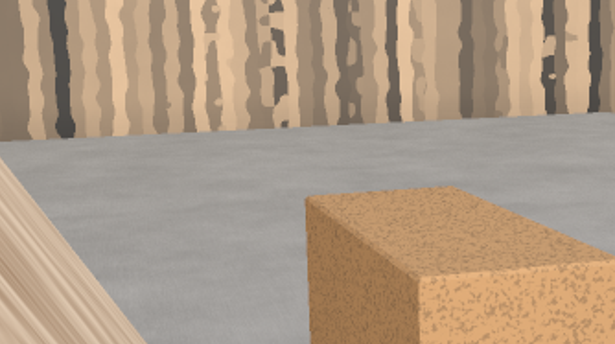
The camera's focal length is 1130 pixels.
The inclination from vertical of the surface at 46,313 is 33 deg.
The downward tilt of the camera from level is 8 deg.
